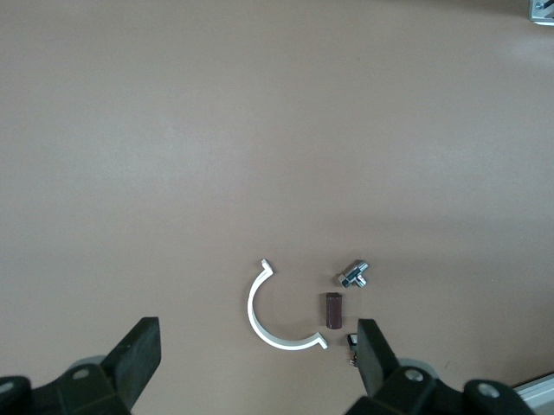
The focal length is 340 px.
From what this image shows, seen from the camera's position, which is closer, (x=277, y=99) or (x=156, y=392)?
(x=277, y=99)

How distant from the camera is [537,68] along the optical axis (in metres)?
0.604

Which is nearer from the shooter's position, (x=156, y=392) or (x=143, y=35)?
(x=143, y=35)

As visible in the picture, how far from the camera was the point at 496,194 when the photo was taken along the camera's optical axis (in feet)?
2.033

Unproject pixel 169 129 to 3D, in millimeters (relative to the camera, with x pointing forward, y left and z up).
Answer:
(604, 199, 148)

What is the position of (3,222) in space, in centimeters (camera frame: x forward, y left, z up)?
(61.4, 51.0, -2.1)

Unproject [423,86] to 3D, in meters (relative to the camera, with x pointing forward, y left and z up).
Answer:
(0.604, -0.261, 0.225)

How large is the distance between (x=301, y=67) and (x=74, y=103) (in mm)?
414

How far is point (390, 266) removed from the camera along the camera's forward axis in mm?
628

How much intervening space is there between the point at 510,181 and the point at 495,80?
18.7 cm

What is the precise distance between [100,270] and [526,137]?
0.827 metres

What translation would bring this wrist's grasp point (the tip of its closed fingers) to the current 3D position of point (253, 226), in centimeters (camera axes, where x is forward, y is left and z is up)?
(45.5, 3.8, 3.3)

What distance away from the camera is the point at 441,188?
61.8 centimetres

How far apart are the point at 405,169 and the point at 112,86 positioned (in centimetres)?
55.0

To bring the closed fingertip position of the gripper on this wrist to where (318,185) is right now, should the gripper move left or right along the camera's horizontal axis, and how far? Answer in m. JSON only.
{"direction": "right", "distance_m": 0.081}

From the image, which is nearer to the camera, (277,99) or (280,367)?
(277,99)

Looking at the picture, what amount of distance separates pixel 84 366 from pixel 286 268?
20.05 inches

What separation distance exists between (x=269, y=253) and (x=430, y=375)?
20.69 inches

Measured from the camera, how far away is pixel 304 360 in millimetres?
640

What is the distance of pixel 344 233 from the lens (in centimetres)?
62.2

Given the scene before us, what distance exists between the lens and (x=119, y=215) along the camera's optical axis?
61.5 centimetres

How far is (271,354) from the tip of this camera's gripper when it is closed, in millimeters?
519

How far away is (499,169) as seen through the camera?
616 millimetres

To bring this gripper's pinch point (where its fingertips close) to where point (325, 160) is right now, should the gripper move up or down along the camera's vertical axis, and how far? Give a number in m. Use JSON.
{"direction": "up", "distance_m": 0.155}

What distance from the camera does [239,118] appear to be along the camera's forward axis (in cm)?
60.4
